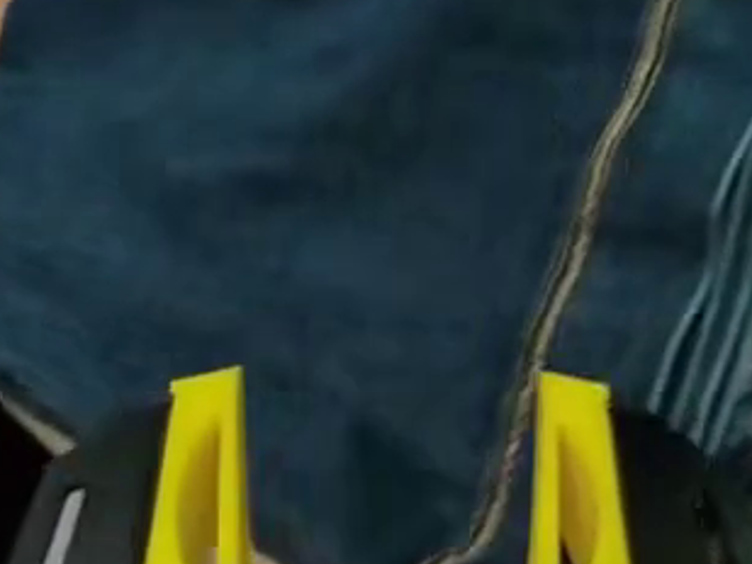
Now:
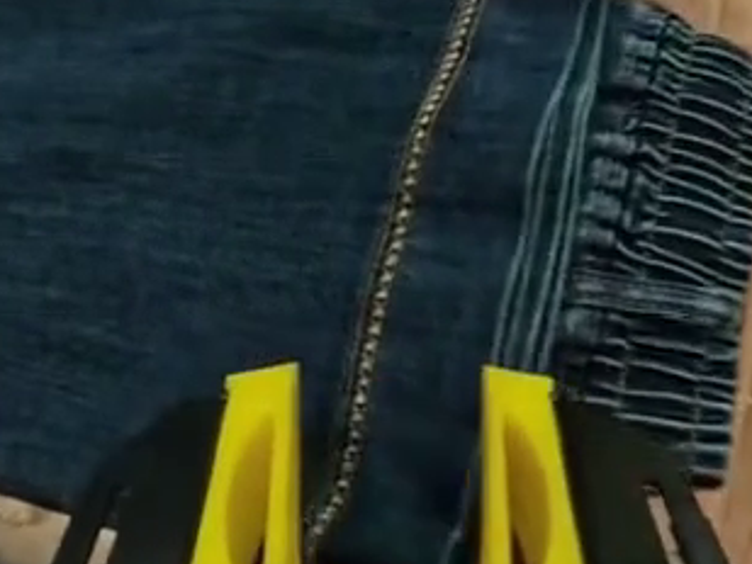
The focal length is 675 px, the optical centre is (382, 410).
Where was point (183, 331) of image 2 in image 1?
[353, 360]
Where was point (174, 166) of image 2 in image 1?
[361, 193]
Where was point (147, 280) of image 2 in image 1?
[322, 312]
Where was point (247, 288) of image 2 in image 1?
[418, 331]
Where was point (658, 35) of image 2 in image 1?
out of view
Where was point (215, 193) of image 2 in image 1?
[399, 225]
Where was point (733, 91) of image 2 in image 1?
out of view
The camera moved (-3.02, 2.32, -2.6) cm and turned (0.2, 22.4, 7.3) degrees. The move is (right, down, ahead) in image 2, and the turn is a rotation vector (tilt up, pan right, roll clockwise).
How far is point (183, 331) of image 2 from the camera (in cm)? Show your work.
In image 1: (353, 360)
Lens distortion: small
With the camera's turn undone = (353, 360) rotated by (-0.2, -22.4, -7.3) degrees = (63, 380)
Disparity in x = 63 - 183 = -120 px
Pixels from centre = 63 - 382 = -319 px
Depth = (focal length * move right - pixels from centre * move ahead) / disparity = (675 * (-3.02) - (-319) * (-2.6)) / (-120) = (-2038.5 - 829.4) / (-120) = -2867.9 / (-120) = 23.9 cm
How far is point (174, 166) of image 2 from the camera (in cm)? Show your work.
In image 1: (361, 193)
Lens distortion: too large to triangulate
Estimated depth ~ 25.7 cm
